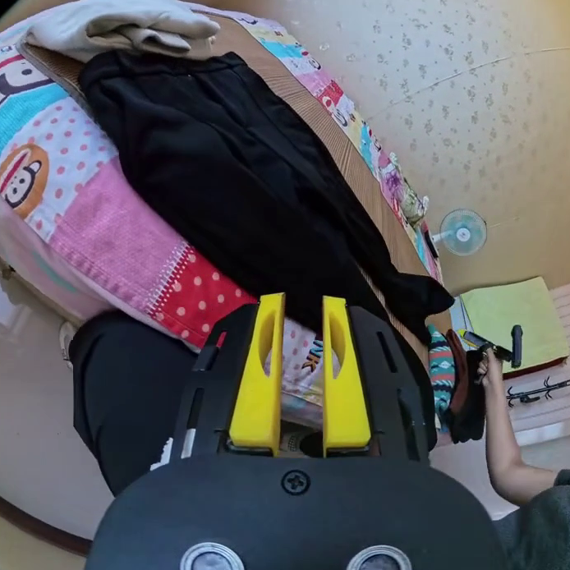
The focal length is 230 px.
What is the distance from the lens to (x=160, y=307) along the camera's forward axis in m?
0.231

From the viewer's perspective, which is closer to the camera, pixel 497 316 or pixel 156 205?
pixel 156 205

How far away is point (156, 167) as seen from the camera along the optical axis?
0.224m

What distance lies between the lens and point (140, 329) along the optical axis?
0.223 meters

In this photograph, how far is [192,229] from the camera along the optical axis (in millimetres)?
252

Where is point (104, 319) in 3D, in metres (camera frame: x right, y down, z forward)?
(-0.200, 0.034, 0.214)

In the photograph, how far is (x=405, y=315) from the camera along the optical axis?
0.691 m

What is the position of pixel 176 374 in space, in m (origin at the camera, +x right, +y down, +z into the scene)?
(-0.117, 0.092, 0.222)

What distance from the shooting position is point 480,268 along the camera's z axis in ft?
6.686

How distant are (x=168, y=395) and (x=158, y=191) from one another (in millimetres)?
216

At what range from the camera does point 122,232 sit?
8.27 inches

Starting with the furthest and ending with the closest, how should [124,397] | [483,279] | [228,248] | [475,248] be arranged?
[483,279], [475,248], [228,248], [124,397]

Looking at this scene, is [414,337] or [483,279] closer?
[414,337]

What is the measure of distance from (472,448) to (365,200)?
280.8 cm

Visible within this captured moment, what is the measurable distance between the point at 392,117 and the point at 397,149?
0.909 ft

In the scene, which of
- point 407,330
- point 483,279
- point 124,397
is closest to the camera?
point 124,397

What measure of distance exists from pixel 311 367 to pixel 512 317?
2857mm

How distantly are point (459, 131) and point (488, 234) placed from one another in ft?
3.625

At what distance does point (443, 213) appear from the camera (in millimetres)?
1816

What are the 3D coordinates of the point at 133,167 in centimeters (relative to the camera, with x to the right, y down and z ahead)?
(-17.1, -13.2, 21.4)

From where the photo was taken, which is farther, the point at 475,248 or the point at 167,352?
the point at 475,248

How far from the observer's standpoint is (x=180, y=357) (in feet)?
0.766

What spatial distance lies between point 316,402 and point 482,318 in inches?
107.24
